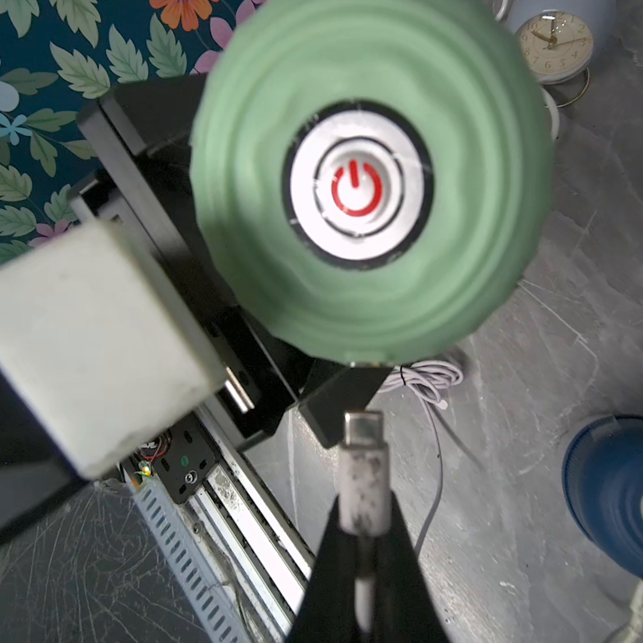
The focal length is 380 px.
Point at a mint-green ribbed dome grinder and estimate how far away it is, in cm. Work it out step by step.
Location: (372, 148)
Edges: (191, 166), (550, 166)
Span in pixels = 550 − 191 = 359 px
Actual span ≈ 7.5 cm
Depth = focal length × actual span ÷ span in pixels = 380 × 7.5 ÷ 359 = 7.9 cm
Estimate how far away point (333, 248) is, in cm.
8.0
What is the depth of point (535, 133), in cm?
7.2
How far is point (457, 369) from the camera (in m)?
0.366
